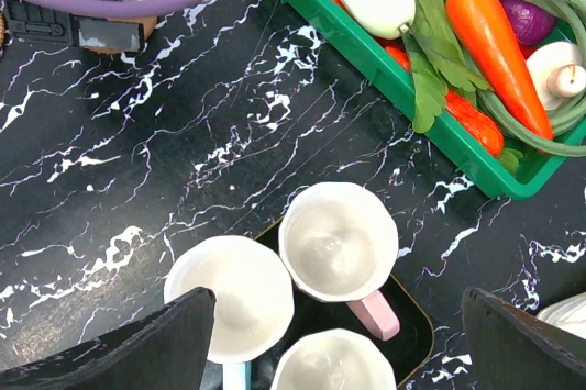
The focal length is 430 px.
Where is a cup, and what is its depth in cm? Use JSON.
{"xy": [338, 234], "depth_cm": 31.4}
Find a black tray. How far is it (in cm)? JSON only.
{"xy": [407, 351], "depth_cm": 40.1}
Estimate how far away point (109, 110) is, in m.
0.401
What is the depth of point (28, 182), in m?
0.379
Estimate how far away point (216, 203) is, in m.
0.402
